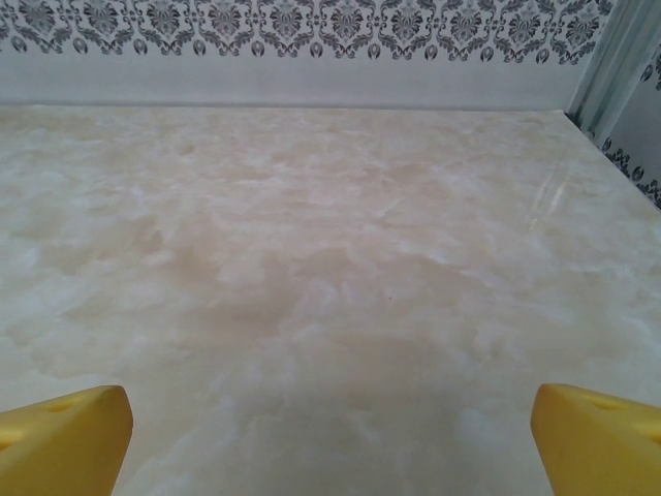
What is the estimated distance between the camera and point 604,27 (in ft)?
1.33

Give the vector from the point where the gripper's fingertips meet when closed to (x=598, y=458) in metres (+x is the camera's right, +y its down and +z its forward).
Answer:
(0.048, 0.002, -0.020)

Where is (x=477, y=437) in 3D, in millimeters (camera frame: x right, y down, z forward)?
(65, 82, 179)

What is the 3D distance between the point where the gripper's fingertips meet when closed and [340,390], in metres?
0.10

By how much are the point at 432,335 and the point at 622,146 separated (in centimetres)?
36.5

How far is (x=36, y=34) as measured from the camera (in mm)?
397

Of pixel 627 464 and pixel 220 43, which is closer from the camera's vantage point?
pixel 627 464

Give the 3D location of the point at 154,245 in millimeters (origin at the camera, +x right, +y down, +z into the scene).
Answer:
(-114, -4, 261)

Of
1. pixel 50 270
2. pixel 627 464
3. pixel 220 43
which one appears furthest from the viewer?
pixel 220 43

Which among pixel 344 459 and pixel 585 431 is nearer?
pixel 585 431

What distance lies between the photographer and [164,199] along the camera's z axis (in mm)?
296

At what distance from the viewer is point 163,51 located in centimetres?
41.1

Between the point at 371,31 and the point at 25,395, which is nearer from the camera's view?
the point at 25,395

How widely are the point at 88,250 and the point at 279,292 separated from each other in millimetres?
128

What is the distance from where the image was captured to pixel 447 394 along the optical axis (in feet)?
0.64

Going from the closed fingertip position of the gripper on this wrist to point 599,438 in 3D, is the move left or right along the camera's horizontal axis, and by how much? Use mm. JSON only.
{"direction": "right", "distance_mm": 48}

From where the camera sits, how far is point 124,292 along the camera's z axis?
232 mm

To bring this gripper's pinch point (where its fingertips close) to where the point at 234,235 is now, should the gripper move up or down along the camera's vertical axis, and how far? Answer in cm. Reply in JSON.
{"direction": "up", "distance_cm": 4.7}

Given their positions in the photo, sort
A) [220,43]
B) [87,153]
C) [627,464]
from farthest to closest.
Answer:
[220,43] > [87,153] > [627,464]

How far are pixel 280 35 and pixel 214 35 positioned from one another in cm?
6.6

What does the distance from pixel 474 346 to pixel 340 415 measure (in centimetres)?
8.1

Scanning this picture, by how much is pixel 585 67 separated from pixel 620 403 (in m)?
0.47

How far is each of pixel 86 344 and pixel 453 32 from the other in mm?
420

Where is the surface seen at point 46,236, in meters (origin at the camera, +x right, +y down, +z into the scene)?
(-0.186, -0.011, 0.264)

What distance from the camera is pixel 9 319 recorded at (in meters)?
0.22

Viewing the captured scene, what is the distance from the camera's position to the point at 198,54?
1.360ft

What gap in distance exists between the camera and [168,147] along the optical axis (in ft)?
1.14
